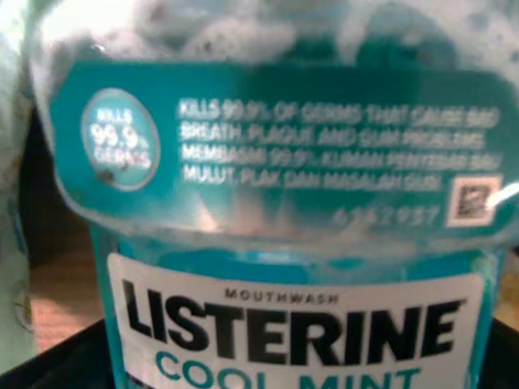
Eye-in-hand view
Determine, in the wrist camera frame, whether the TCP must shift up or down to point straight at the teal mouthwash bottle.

up

